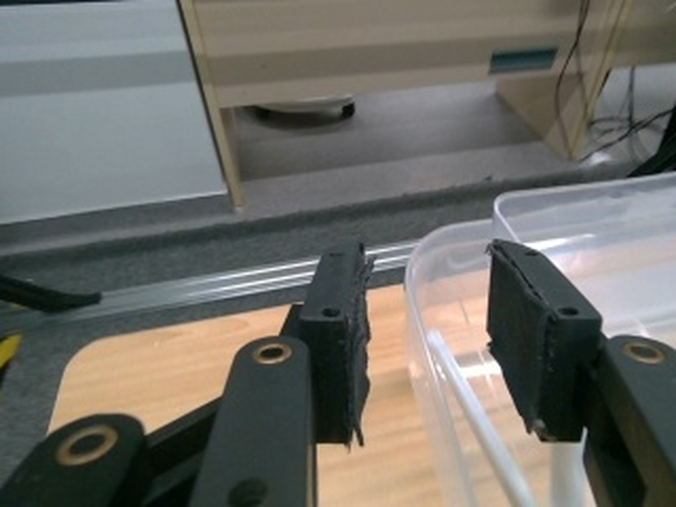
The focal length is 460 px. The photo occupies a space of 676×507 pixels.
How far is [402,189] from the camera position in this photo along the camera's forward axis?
1.490 meters

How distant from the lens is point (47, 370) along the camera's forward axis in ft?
3.462

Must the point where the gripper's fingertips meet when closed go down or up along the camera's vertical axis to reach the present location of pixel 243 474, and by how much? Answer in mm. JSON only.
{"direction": "down", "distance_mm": 17}

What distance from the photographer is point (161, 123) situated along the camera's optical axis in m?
1.212

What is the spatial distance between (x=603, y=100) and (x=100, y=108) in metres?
1.685

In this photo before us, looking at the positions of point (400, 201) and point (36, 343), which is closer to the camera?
point (36, 343)

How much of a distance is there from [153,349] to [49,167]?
1.098 metres

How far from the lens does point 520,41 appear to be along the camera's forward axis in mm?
1251

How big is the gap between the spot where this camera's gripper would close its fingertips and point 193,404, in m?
0.260

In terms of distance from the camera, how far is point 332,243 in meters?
1.320

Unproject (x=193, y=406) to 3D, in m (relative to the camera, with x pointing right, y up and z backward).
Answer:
(-0.097, -0.104, -0.321)

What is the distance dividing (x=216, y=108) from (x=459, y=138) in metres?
0.913

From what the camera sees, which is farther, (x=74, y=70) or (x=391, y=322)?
(x=74, y=70)

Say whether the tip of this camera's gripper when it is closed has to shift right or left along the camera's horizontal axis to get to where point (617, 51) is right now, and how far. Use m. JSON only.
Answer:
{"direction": "right", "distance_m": 0.833}

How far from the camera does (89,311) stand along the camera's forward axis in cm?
116.9

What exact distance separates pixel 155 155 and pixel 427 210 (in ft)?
2.580

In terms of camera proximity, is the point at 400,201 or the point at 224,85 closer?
the point at 224,85

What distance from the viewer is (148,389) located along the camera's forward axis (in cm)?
33.4

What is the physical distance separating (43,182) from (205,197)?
39.9 centimetres

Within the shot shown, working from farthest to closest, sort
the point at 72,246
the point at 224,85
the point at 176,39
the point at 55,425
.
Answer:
the point at 72,246, the point at 224,85, the point at 176,39, the point at 55,425

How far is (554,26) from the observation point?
1.239 m

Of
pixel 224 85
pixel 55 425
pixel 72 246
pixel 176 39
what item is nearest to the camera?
pixel 55 425

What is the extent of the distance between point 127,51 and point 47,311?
637 millimetres

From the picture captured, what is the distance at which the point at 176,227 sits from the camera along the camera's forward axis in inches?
54.73

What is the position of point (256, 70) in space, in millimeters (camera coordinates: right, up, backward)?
(-204, 466, -1190)

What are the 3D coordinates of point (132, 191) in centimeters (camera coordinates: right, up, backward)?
(-56.5, 17.3, -132.5)

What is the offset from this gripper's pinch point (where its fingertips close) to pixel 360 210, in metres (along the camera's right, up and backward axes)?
(0.052, 0.141, -1.310)
